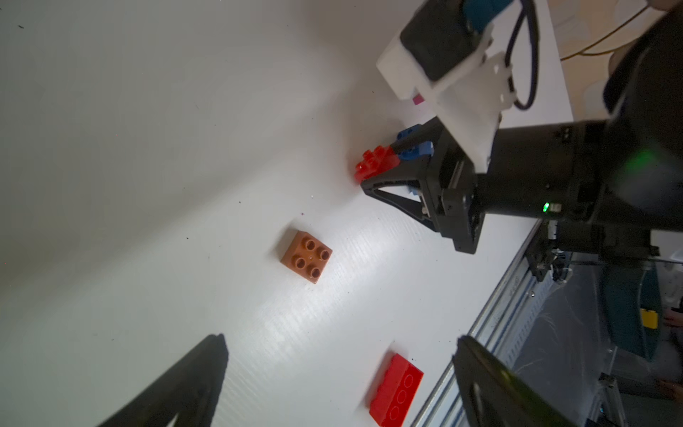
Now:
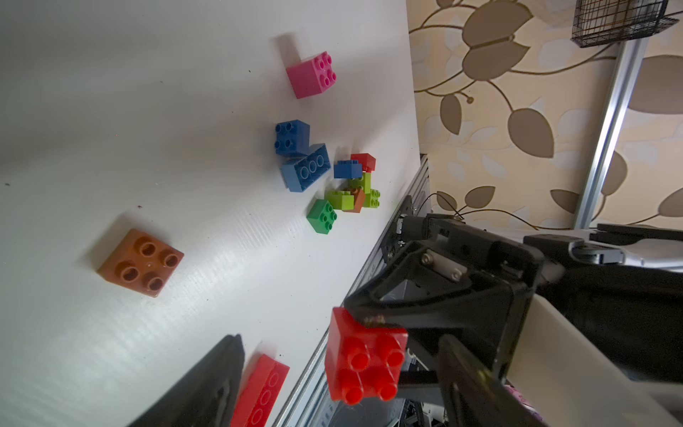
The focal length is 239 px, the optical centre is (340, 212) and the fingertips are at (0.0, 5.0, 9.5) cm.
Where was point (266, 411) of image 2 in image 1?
[403, 410]
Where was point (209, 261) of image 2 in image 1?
[349, 259]
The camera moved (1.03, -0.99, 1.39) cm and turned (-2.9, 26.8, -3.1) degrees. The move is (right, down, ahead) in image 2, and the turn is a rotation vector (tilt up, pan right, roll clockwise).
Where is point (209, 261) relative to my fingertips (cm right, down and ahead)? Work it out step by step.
In image 1: (349, 259)
Lens distortion: small
Without the rotation = (349, 259) rotated by (2.9, -26.8, 3.1) degrees = (228, 248)
Shift in x = 228 - 209 = 19 px
Pixels from centre = 228 - 340 = -112 px
Depth = (focal length * move right - pixels from centre * move ahead) / shift = (239 * 1.03 - (-112) * 1.39) / 19 = (246.17 - (-155.68)) / 19 = 401.85 / 19 = 21.2 cm
Right of the camera ≈ -11.6 cm
Down from the camera ≈ 4.1 cm
From the fingertips = (right, down, depth) - fingertips = (-11.6, 4.1, 21.2) - (0.0, 5.0, 9.5) = (-11.6, -0.9, 11.7) cm
Would the fingertips close on that exact spot? no
